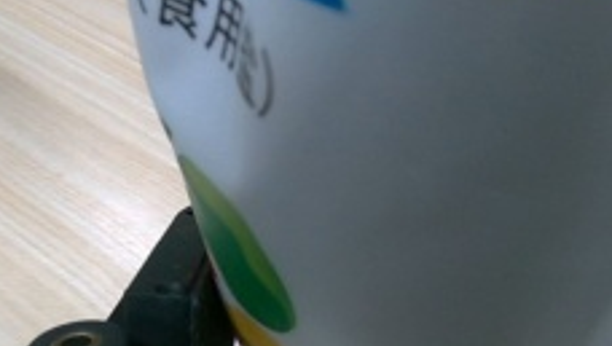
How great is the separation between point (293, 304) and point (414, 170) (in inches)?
0.97

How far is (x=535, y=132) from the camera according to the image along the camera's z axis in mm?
42

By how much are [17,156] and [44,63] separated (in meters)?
0.051

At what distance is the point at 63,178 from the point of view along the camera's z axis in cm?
19.2

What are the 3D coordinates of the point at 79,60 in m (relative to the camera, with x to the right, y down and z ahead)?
(-0.089, -0.044, 0.234)

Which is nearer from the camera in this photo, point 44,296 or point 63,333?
point 63,333

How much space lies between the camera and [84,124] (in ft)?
0.687

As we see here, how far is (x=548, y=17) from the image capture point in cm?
3.8

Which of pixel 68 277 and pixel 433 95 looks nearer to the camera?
pixel 433 95

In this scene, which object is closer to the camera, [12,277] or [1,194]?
[12,277]

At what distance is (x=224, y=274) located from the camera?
72 mm

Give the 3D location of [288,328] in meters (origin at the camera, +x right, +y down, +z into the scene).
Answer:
(-0.002, 0.018, 0.068)

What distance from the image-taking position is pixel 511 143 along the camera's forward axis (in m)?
0.043

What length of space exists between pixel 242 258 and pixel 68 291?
0.379ft

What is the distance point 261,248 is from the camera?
0.063 meters

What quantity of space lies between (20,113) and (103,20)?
0.064 metres

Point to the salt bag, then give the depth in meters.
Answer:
(508,151), 0.044 meters

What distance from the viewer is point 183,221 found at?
9.4cm
